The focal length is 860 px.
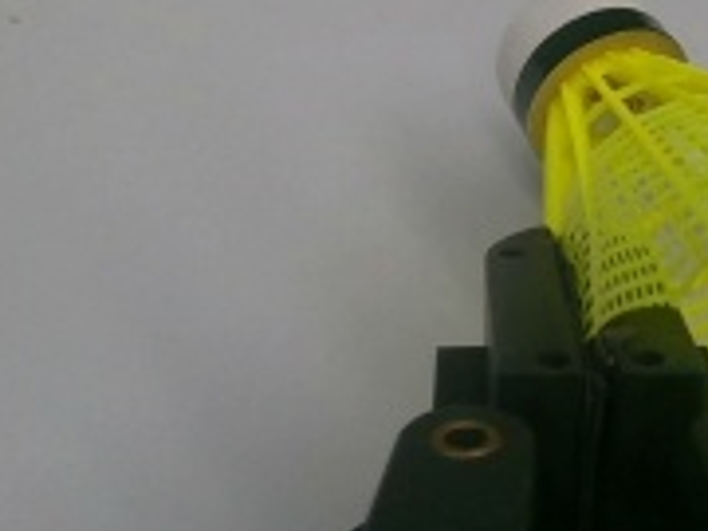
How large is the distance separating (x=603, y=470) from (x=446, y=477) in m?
0.018

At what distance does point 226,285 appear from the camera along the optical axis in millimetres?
137

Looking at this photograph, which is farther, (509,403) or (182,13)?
(182,13)

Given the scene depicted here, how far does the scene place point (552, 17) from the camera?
0.386 ft

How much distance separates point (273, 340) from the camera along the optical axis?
0.133m

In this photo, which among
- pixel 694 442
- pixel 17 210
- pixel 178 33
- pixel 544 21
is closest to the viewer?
pixel 694 442

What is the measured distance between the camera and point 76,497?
0.393 ft

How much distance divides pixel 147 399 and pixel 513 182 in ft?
0.230

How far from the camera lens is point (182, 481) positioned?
0.121 m

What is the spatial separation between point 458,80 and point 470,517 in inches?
4.54

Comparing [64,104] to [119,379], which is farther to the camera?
[64,104]

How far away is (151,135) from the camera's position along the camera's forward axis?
0.502 feet

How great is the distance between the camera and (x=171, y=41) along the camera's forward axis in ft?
0.542

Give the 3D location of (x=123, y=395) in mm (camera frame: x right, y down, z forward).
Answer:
(-32, 18, 128)

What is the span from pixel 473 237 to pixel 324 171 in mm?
29

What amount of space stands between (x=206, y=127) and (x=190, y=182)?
0.040 feet

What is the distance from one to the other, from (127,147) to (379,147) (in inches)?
1.67

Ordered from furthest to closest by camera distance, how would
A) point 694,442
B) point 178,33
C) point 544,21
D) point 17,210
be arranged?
point 178,33
point 17,210
point 544,21
point 694,442

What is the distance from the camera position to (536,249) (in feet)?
0.318

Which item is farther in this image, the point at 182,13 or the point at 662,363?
the point at 182,13

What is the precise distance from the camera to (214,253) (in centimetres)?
14.0

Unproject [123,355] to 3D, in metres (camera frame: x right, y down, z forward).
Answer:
(-0.033, 0.013, 0.131)

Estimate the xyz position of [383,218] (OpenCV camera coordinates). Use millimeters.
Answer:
(5, -8, 145)
